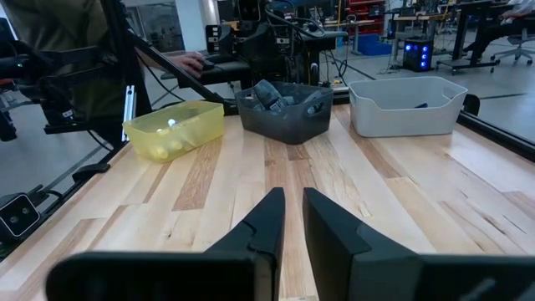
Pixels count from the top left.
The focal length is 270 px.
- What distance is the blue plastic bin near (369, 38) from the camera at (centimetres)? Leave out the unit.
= 540.0
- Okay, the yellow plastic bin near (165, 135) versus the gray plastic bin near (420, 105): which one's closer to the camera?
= yellow plastic bin
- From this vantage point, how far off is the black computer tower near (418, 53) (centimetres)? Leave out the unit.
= 440.9
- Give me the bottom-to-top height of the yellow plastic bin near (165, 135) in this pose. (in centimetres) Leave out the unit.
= 6.3
